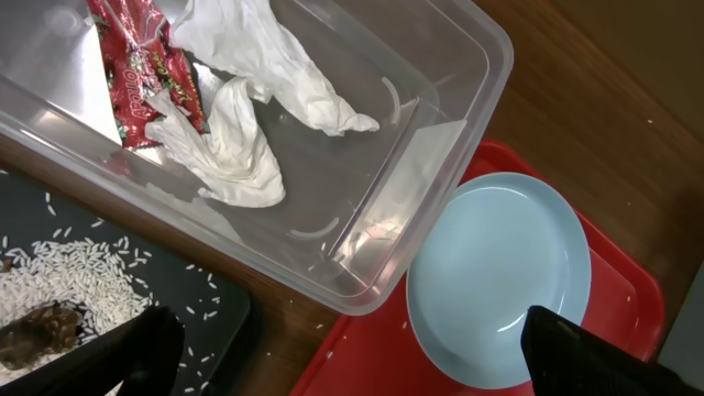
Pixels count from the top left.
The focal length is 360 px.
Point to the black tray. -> <226, 320>
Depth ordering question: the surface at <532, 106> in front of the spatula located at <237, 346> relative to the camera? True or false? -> Spatula not found
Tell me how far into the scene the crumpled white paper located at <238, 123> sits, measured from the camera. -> 9.6 inches
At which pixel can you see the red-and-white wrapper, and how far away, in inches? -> <142, 66>, 9.3 inches
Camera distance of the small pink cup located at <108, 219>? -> Not visible
